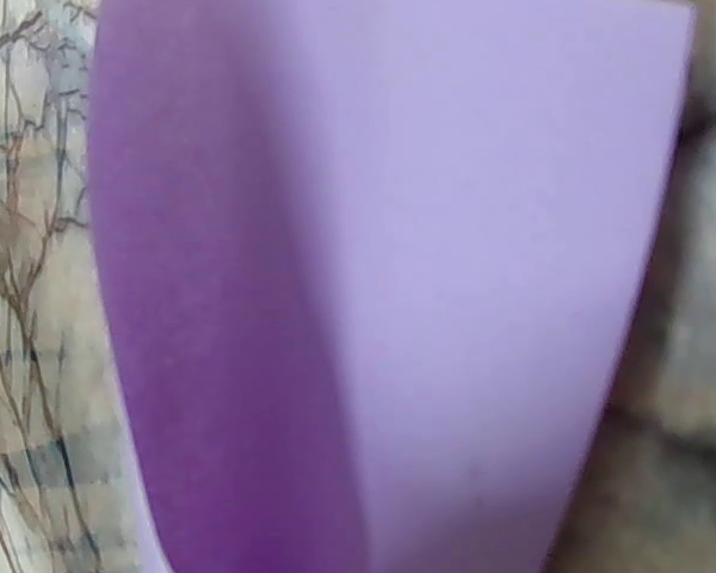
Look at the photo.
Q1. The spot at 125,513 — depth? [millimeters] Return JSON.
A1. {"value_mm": 160}

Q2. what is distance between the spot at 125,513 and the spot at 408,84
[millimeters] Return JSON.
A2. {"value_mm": 119}

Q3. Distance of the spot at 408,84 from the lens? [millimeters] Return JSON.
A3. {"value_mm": 77}

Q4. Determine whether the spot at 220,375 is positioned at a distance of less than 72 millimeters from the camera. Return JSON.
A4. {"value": false}

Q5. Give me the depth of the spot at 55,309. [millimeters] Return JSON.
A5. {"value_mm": 198}

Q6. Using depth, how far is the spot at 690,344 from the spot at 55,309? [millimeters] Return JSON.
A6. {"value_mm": 175}

